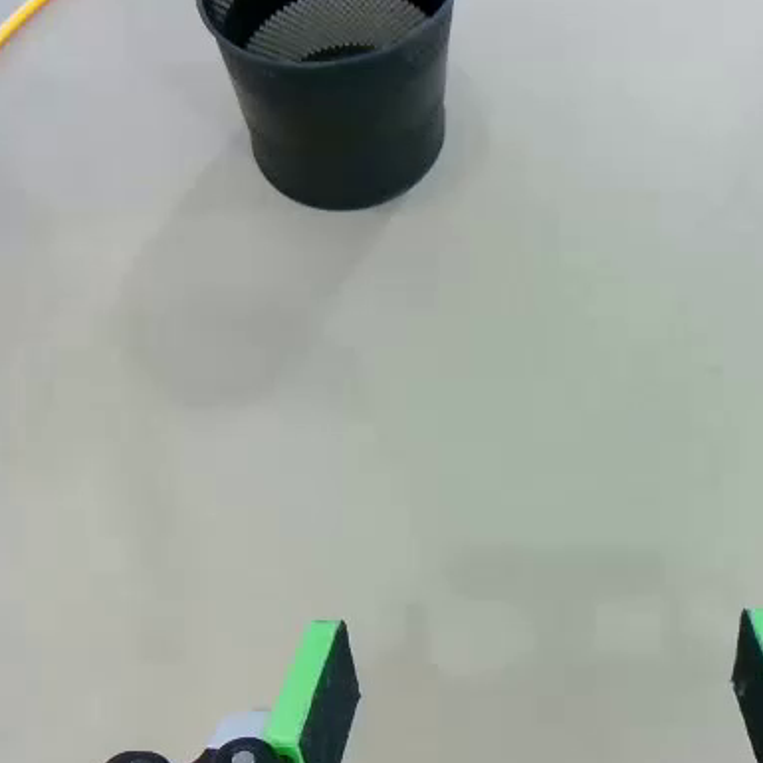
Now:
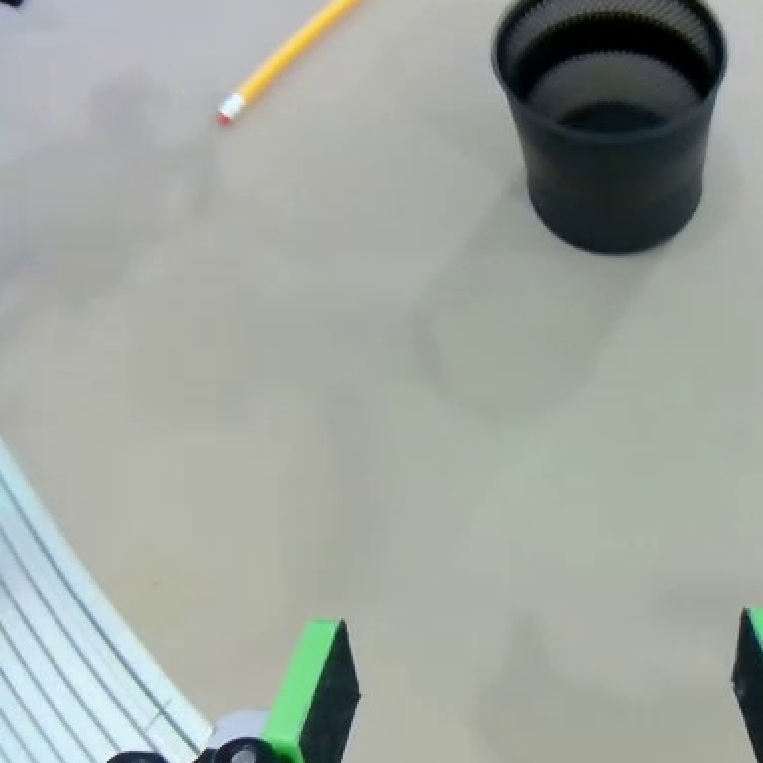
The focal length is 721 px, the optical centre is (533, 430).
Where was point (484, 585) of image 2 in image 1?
[203, 593]
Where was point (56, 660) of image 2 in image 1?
out of view
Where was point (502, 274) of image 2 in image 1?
[217, 236]
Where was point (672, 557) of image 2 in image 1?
[410, 552]
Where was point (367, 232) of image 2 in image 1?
[79, 196]
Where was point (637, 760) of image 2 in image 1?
out of view
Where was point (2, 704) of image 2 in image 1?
out of view
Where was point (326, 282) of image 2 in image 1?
[34, 254]
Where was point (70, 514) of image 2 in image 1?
out of view
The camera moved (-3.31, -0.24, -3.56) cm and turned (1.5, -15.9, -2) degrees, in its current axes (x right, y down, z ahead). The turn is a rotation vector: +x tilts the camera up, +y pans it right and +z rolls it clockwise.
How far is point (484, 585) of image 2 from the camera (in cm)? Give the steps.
In image 1: (203, 593)
Lens distortion: too large to triangulate
Depth by eye ~ 30.5 cm
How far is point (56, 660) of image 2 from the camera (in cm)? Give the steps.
In image 1: out of view, so can't triangulate
Depth by eye ~ 46.6 cm
